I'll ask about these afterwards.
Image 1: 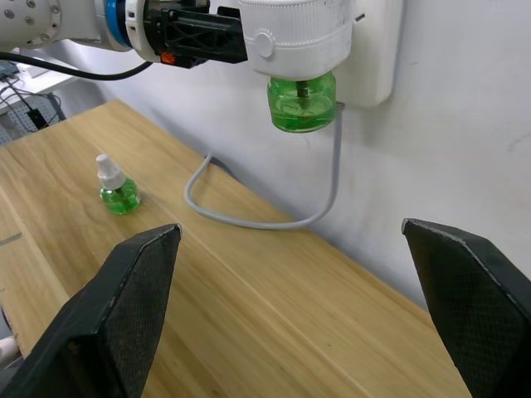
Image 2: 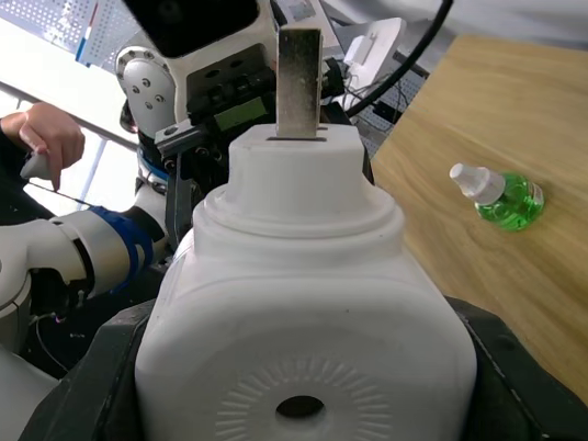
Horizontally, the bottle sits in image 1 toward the left.
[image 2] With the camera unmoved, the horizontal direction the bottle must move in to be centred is left.
